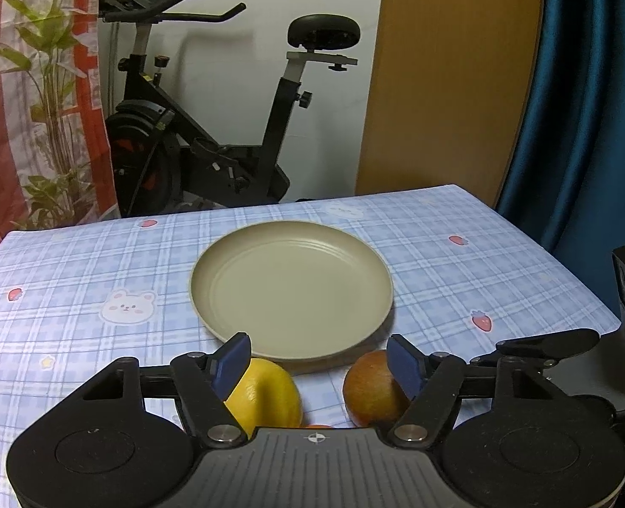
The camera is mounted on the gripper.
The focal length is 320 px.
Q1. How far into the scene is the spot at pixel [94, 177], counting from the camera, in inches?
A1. 33.2 inches

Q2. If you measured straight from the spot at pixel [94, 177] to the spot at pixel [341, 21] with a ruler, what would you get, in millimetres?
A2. 872 millimetres

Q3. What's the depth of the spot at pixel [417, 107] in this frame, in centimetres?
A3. 51.8 centimetres

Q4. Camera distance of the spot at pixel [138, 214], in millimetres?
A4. 1120 millimetres

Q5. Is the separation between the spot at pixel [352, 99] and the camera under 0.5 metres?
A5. no

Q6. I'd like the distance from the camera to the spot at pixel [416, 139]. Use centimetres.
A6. 55.5 centimetres

